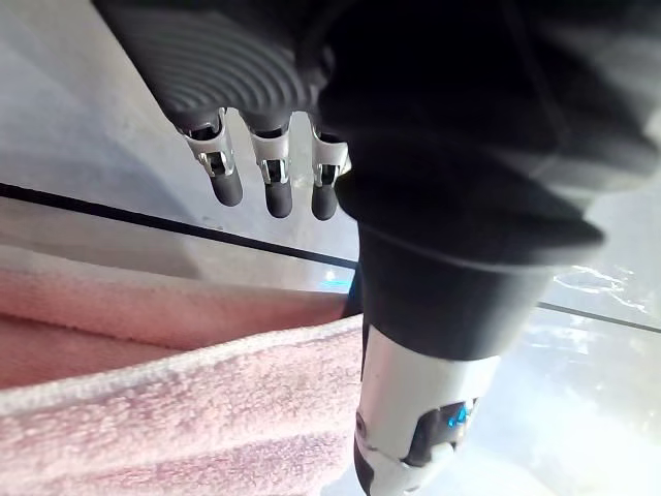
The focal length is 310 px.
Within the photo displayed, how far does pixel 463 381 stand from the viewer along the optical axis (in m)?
0.069

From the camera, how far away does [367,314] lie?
0.263 ft

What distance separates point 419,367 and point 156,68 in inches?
3.63

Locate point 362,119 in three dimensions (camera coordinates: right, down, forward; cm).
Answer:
(0.4, -2.4, 5.5)

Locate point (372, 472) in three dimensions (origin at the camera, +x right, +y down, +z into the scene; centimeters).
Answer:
(1.0, 6.5, 9.4)

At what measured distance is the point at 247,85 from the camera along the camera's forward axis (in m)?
0.078

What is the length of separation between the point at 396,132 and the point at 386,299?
34 mm

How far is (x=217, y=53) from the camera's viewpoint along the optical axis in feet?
0.216

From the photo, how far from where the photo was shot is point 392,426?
0.084 m

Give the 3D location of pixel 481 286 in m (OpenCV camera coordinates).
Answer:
(0.025, 0.005, 0.053)

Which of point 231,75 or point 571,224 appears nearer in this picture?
point 571,224

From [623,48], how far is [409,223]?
3.3 centimetres

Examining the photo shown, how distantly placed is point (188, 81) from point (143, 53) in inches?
0.40

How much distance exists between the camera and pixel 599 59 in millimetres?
35

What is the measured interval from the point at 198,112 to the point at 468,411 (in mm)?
113

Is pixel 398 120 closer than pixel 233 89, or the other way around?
pixel 398 120

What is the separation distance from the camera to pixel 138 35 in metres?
0.063

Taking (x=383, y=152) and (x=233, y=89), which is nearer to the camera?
(x=383, y=152)

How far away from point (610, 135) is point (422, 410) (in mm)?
64

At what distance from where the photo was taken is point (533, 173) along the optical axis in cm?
4.2

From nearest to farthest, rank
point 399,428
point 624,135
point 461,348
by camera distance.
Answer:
point 624,135 → point 461,348 → point 399,428

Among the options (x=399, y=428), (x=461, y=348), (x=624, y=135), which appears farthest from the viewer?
(x=399, y=428)

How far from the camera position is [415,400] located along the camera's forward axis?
0.074 m
